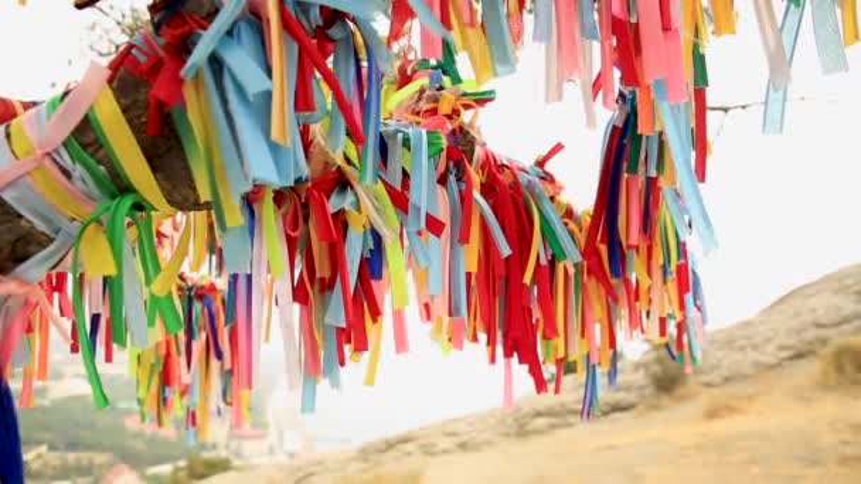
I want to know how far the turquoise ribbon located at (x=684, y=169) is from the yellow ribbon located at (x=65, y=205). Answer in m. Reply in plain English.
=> Around 0.66 meters.
